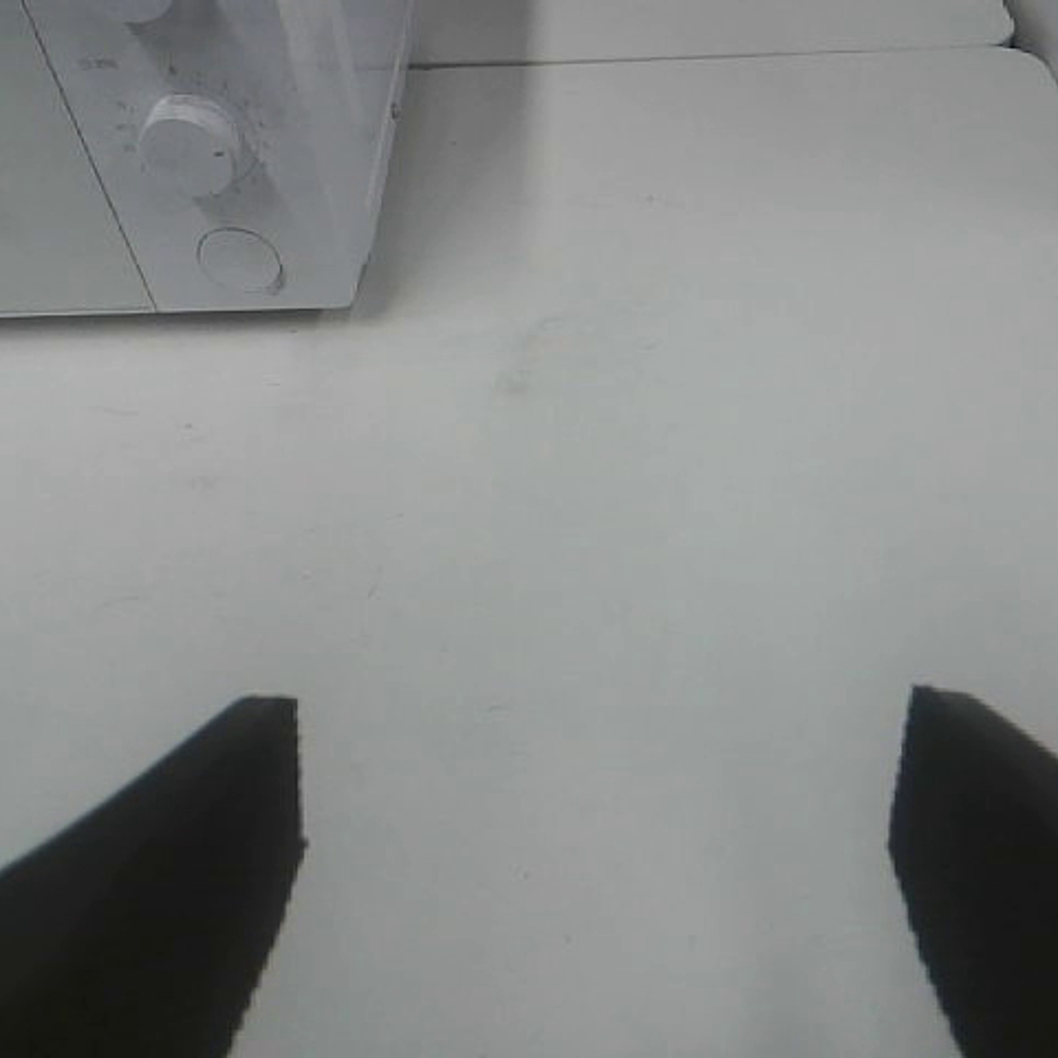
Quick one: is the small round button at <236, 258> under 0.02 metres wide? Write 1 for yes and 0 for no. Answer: 0
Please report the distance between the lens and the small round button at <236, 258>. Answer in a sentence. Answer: The camera is separated from the small round button at <236, 258> by 493 millimetres.
